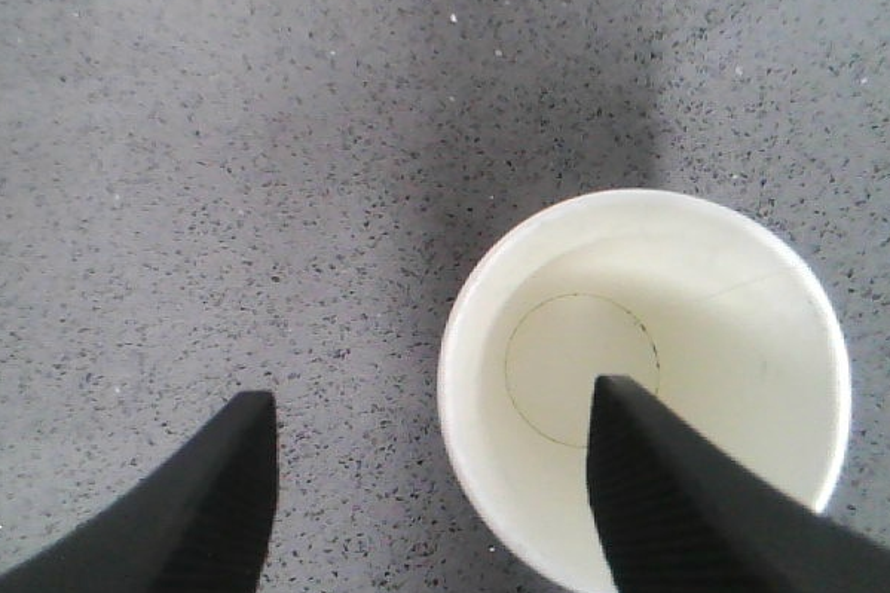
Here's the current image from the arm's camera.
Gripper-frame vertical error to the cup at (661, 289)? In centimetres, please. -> 2.3 cm down.
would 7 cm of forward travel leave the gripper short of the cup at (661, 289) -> Yes.
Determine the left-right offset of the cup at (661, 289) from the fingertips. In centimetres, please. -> 7.2 cm to the right.
